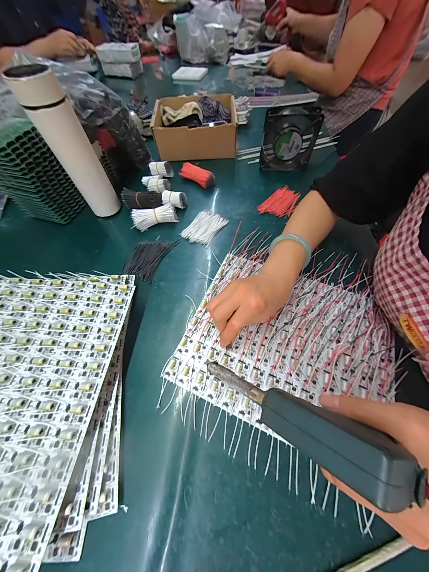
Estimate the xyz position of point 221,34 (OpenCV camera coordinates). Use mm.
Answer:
(36, -1281, 980)

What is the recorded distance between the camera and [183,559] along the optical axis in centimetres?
18.9

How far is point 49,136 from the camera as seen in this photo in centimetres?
30.5

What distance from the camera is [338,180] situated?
1.006 ft

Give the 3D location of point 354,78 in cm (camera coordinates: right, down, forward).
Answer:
(54.5, -80.8, 74.9)

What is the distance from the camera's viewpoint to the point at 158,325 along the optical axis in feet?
1.02

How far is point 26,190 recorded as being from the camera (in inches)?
14.02

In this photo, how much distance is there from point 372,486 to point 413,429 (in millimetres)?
70

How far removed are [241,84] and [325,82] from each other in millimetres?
335

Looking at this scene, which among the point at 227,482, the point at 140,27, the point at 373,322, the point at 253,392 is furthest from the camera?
the point at 140,27

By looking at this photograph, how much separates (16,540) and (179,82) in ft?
4.32

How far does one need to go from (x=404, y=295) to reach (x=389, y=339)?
105mm

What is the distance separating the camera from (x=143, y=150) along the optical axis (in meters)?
0.49

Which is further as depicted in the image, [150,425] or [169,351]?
[169,351]

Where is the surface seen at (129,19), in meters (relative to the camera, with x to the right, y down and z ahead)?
(-0.448, -1.406, 1.014)

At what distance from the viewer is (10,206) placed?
17.56 inches

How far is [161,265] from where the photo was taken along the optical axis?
1.207ft

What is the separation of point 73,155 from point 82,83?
0.430 feet

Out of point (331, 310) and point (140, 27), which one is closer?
point (331, 310)

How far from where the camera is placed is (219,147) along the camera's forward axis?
0.51 meters

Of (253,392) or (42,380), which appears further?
(42,380)

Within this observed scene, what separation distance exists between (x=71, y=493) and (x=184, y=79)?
1.30 meters

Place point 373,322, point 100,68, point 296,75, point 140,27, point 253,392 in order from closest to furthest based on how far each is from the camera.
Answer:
point 253,392 → point 373,322 → point 296,75 → point 100,68 → point 140,27
